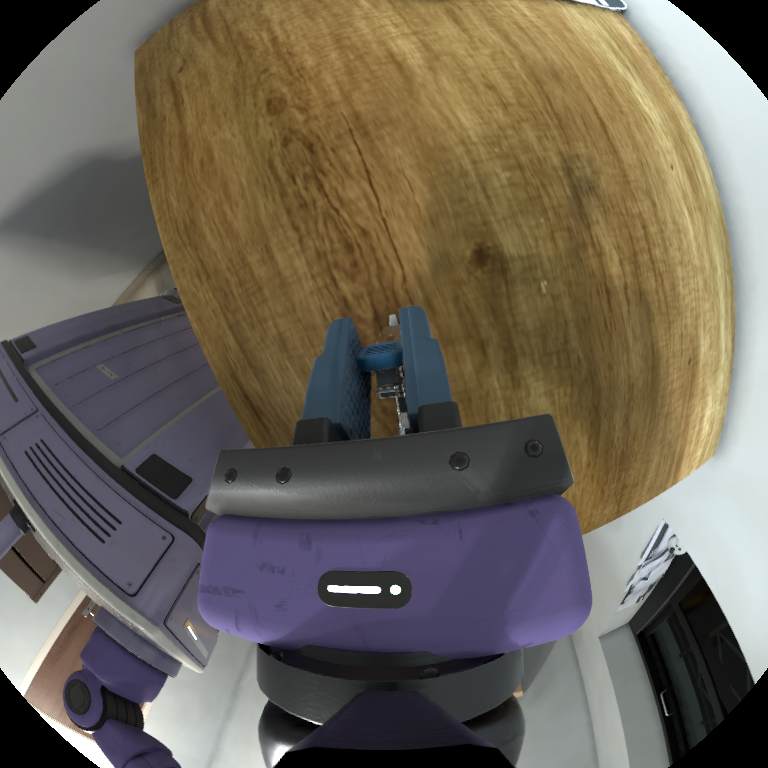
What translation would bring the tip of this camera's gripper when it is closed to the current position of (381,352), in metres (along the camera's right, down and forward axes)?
(-0.001, 0.006, -0.018)

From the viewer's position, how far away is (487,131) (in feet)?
0.484

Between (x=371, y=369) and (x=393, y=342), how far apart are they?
22 millimetres

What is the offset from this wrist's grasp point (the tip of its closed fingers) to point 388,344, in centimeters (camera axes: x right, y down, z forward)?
(0.2, 0.1, -0.8)

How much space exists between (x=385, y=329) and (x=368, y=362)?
0.293ft

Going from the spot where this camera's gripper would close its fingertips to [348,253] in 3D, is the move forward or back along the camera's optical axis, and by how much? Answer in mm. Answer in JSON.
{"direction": "forward", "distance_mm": 64}

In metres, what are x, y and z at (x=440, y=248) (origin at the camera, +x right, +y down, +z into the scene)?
(0.040, -0.097, 0.187)

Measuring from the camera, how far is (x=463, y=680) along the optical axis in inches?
1.15

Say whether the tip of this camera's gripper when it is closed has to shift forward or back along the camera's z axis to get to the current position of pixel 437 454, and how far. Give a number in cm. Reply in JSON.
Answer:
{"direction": "back", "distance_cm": 6.7}

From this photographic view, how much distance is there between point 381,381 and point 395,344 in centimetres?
1.7

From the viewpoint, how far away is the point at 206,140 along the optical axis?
0.516 feet

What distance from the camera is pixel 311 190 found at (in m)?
0.177

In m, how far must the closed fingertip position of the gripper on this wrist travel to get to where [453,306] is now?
0.097

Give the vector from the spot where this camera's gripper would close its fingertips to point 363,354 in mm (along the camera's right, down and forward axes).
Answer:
(-8, 6, -15)

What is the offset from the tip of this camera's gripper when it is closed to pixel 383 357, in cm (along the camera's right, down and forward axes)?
(0.0, 0.8, -2.2)

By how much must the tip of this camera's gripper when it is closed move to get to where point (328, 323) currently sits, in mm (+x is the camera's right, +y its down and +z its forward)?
(-43, -28, 85)

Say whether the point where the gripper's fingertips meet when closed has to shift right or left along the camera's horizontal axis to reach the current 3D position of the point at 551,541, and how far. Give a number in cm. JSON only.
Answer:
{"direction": "right", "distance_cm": 3.3}

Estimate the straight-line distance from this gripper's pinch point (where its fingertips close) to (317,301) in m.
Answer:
0.104

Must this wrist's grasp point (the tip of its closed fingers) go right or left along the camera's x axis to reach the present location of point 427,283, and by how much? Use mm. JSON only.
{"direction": "right", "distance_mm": 31}

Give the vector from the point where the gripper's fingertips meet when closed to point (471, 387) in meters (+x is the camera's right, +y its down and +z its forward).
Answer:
(0.070, 0.021, 0.094)
